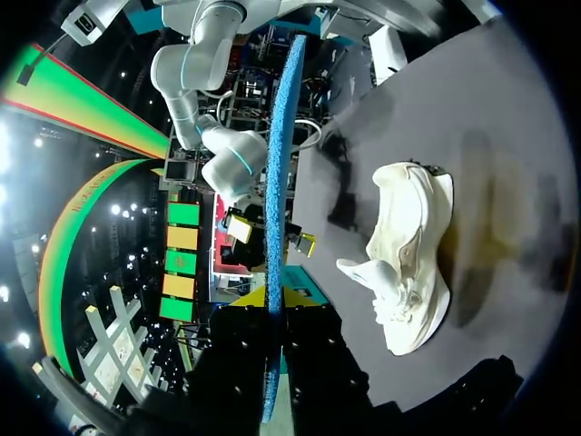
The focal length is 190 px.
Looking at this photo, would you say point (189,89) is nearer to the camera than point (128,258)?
Yes.
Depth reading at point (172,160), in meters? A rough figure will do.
2.1 m.
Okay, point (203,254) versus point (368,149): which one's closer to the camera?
Point (368,149).
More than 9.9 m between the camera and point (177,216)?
No.
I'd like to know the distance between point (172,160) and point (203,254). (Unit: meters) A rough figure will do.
5.7 m.
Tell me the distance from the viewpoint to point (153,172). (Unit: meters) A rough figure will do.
5.6 m.
